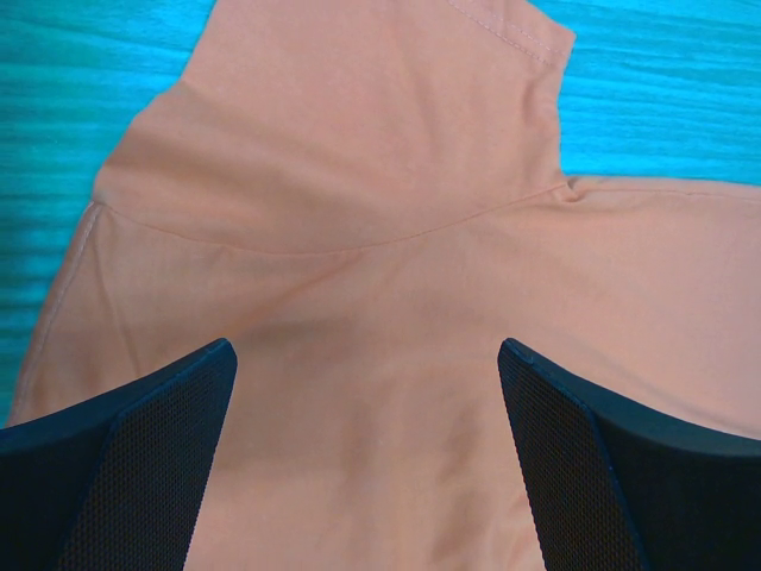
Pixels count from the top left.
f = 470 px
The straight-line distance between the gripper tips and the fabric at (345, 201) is 9 centimetres.
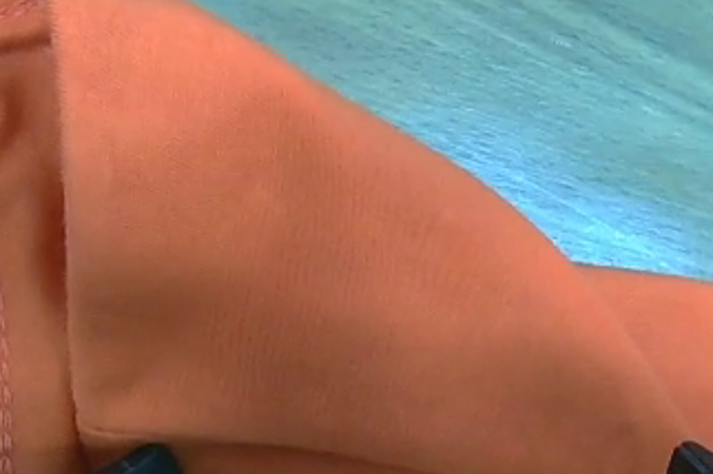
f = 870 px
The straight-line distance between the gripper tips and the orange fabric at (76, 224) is 7 centimetres.
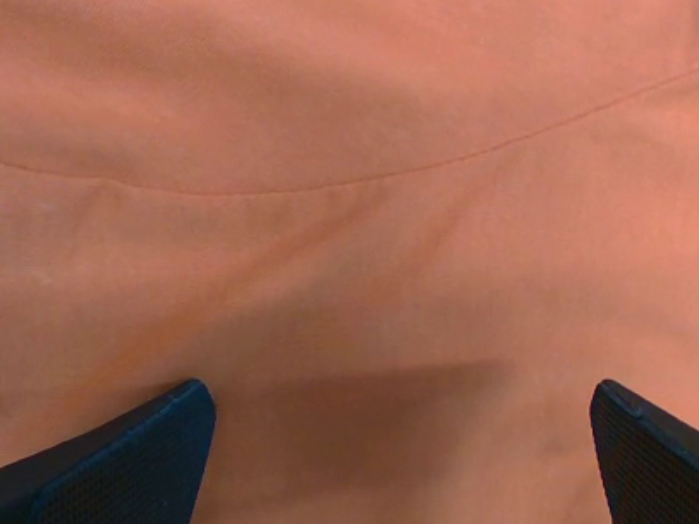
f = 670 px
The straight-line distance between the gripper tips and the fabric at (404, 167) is 5 centimetres.
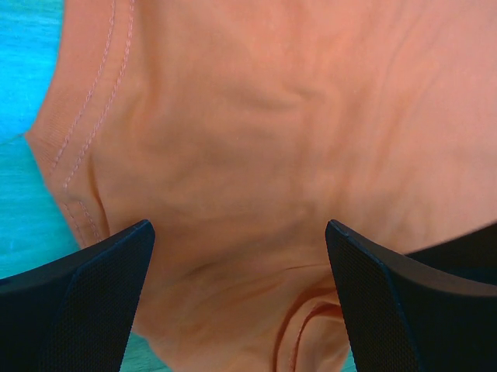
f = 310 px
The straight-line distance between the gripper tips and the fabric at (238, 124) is 6 centimetres.
